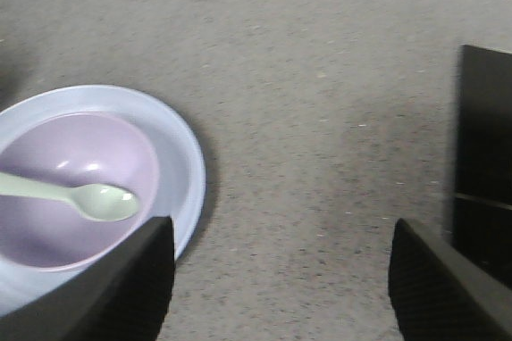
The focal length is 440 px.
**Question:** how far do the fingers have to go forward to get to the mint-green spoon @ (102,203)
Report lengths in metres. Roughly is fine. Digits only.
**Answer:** 0.23

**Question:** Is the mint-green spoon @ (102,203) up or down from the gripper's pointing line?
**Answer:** down

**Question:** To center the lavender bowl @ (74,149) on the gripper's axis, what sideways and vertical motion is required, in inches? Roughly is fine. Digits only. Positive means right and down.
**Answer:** -7, 3

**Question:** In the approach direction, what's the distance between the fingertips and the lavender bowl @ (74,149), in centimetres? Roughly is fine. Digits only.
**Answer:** 27

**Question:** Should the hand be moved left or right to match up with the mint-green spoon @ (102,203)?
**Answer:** left

